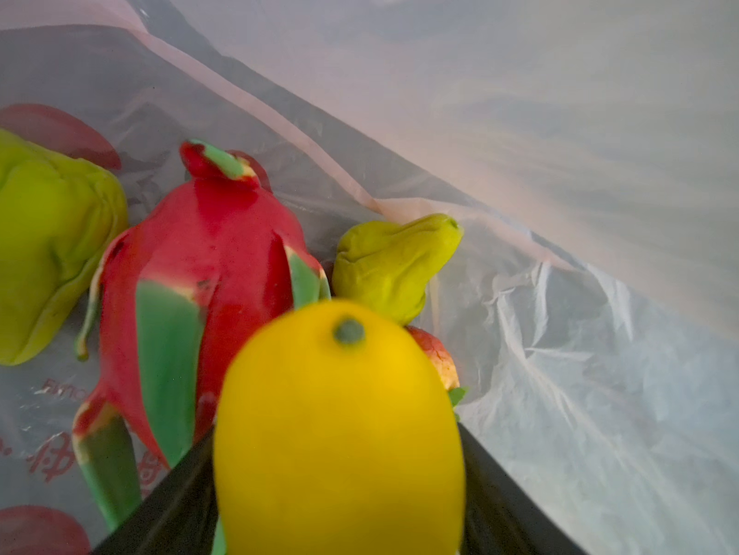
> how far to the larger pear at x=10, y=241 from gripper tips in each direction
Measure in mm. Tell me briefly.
Approximately 117 millimetres left, 46 millimetres up and 45 millimetres forward.
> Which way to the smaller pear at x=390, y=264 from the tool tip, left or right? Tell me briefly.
Right, that's it.
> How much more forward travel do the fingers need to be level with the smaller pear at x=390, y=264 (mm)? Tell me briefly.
Around 100 millimetres to go.
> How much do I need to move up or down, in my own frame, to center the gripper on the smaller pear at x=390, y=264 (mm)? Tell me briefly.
Roughly 11 millimetres up.
